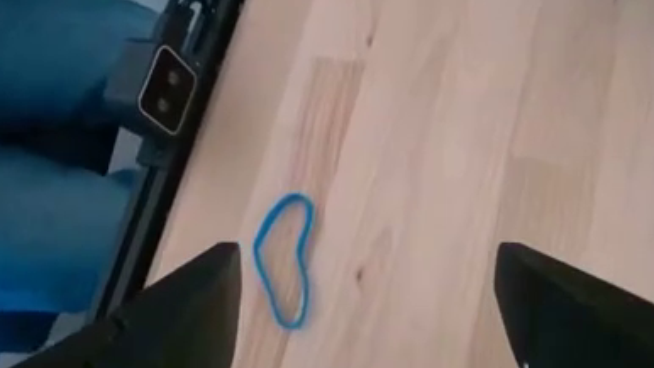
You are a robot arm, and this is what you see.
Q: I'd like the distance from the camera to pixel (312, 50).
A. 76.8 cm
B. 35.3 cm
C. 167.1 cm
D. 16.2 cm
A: B. 35.3 cm
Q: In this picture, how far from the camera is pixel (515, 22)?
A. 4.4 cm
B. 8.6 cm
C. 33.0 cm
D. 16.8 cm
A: C. 33.0 cm
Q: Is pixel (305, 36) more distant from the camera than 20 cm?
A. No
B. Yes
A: B. Yes
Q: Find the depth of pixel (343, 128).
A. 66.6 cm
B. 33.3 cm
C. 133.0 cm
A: B. 33.3 cm
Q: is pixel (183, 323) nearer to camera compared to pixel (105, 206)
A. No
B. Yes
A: B. Yes
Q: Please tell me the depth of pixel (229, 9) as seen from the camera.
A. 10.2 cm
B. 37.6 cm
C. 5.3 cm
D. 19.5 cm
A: B. 37.6 cm
